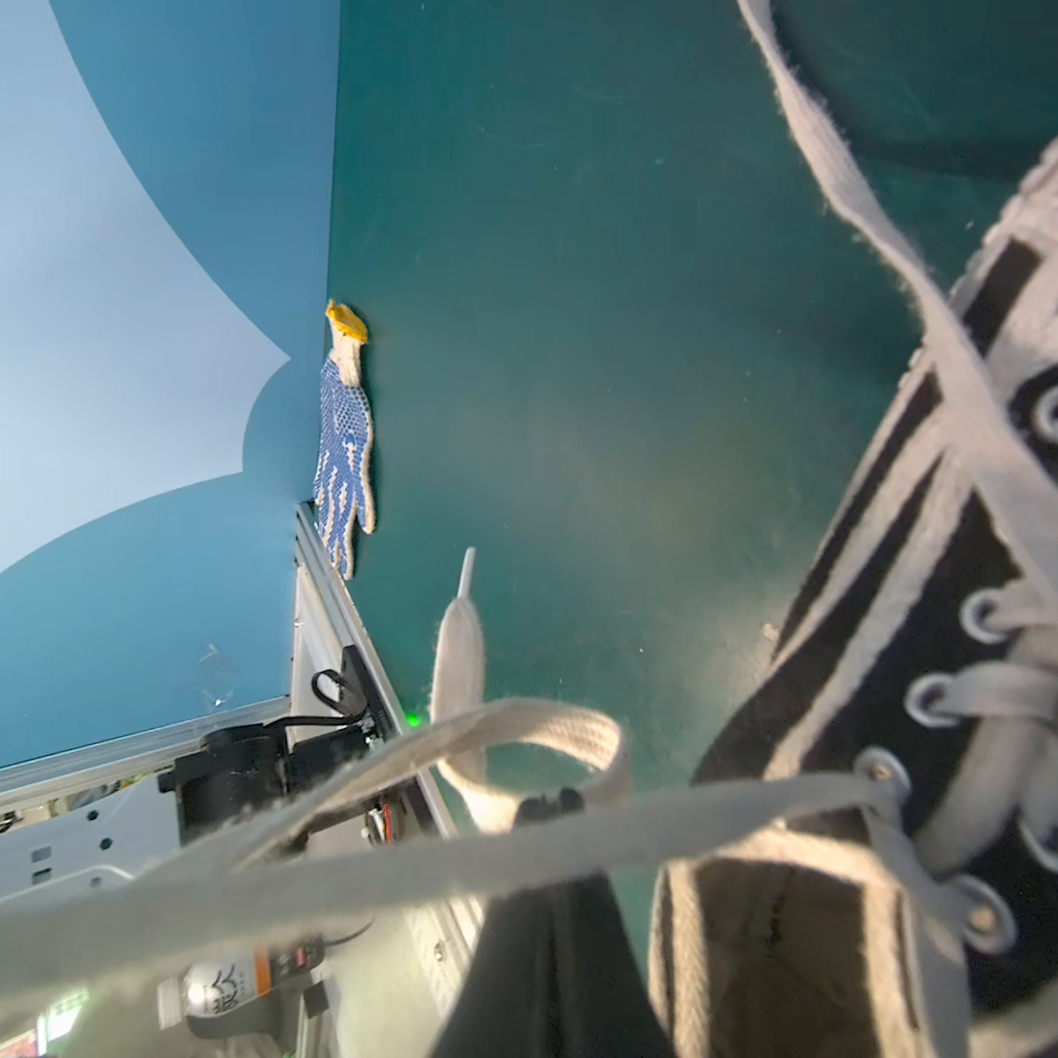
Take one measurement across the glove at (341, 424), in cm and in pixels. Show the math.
Actual size ≈ 21.9 cm
Edges: (338, 303), (346, 578)
Size in the image = √((346 − 338)² + (578 − 303)²) = 275 px
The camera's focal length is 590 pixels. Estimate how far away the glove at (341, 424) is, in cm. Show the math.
Depth = focal length × actual size ÷ size in the image = 590 × 21.9 ÷ 275 = 47.0 cm
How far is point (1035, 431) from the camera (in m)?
0.091
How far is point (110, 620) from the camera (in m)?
0.647
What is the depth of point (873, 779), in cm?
9.0
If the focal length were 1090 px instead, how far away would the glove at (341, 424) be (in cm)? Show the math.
Depth = focal length × actual size ÷ size in the image = 1090 × 21.9 ÷ 275 = 86.8 cm
